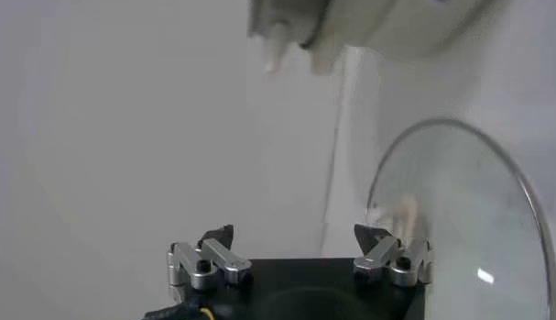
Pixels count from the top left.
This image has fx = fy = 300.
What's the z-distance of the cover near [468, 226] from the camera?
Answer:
0.275 m
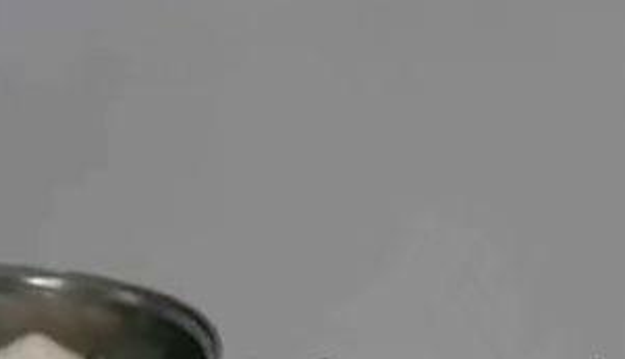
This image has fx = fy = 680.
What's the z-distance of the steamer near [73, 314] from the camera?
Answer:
0.447 m
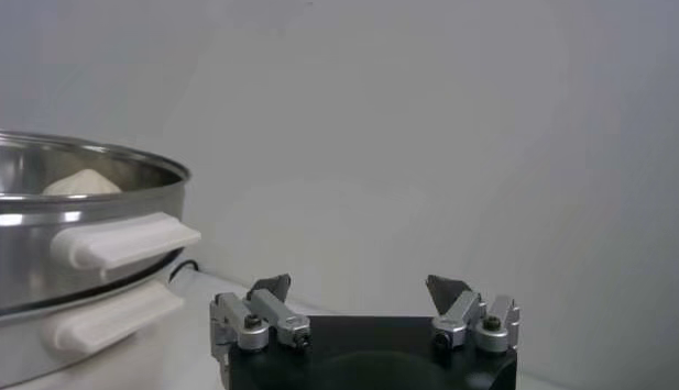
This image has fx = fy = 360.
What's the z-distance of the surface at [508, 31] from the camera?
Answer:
0.453 m
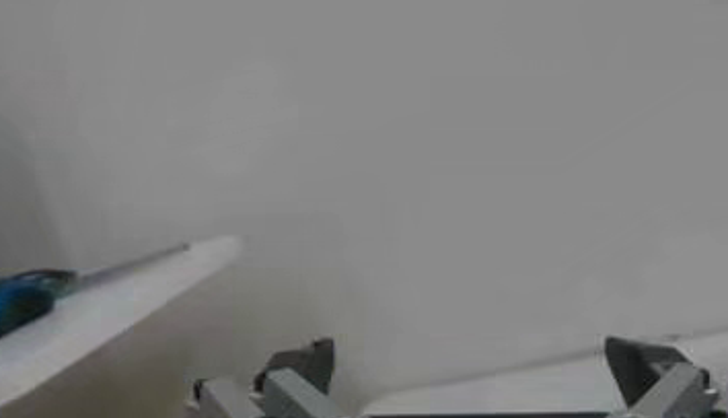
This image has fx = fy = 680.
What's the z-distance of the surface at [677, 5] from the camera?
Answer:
0.586 m
